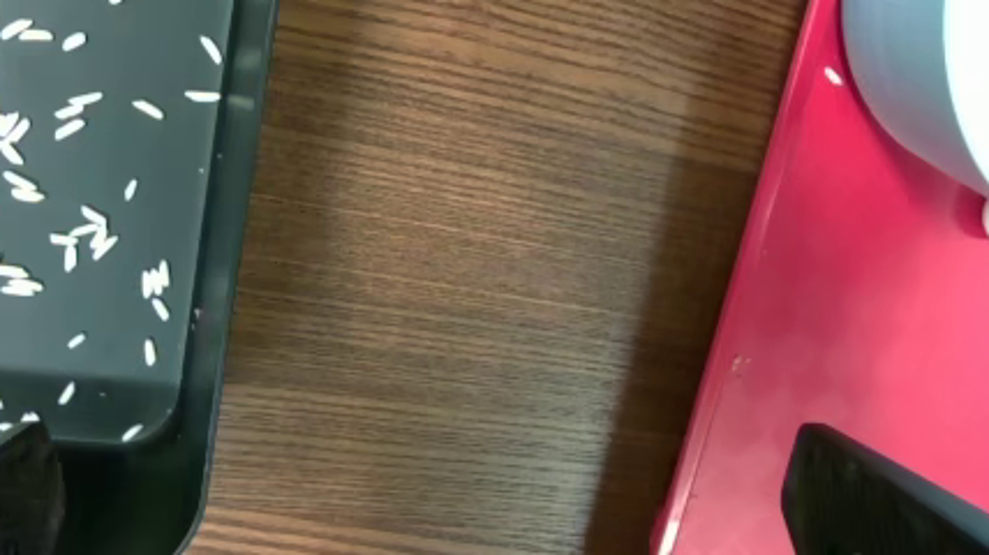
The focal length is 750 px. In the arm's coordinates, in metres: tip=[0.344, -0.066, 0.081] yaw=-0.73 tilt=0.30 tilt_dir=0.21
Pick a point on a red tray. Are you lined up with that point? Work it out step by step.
Red tray: pixel (973, 352)
Going straight down, the gripper lands at: (359, 253)
Gap right in the picture ≈ 0.185 m
Gap up in the picture ≈ -0.041 m
Picture right, in the arm's axes = (cos(yaw), sin(yaw)) = (cos(-0.73), sin(-0.73)) = (0.745, -0.667)
Picture up, in the arm's axes = (-sin(yaw), cos(yaw)) = (0.667, 0.745)
Move = gap right * picture right + gap up * picture up = 0.185 * (0.745, -0.667) + (-0.041) * (0.667, 0.745) = (0.110, -0.154) m
New position = tip + move = (0.344, -0.066) + (0.110, -0.154) = (0.454, -0.220) m
Distance to move = sqrt(0.110^2 + (-0.154)^2) = 0.189 m
Lined up (within 0.02 m)? 0.189 >= 0.02, so no
